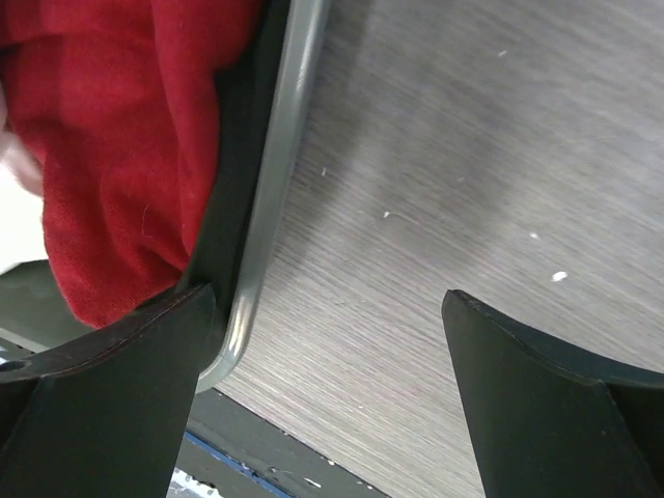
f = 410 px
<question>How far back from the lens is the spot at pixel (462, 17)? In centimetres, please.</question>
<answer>14.5 centimetres</answer>
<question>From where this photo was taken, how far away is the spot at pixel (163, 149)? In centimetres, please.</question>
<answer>14.1 centimetres</answer>
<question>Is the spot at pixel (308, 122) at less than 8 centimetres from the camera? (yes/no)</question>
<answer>no</answer>
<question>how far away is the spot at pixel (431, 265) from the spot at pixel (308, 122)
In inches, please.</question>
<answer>3.4 inches</answer>
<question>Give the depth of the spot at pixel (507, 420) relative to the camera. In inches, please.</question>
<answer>3.7 inches</answer>
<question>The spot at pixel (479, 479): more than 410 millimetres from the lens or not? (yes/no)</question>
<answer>no</answer>
